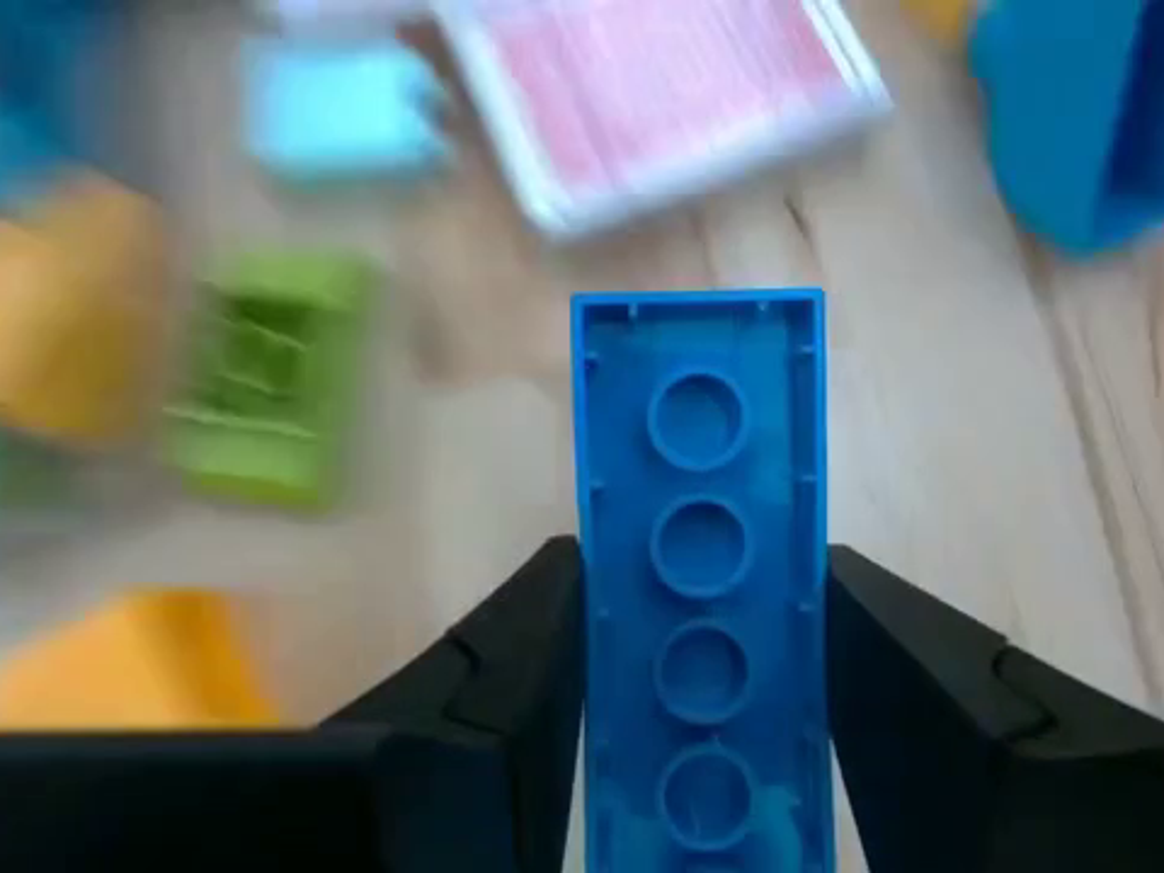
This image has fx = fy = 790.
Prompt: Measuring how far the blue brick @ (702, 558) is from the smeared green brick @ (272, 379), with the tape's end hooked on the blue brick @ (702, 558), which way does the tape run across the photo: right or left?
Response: left

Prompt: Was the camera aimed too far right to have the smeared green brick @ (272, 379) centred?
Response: yes

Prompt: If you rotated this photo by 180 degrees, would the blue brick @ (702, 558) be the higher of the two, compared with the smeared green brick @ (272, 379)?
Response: yes

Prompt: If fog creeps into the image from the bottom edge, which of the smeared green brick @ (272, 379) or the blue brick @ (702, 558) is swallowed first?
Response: the blue brick

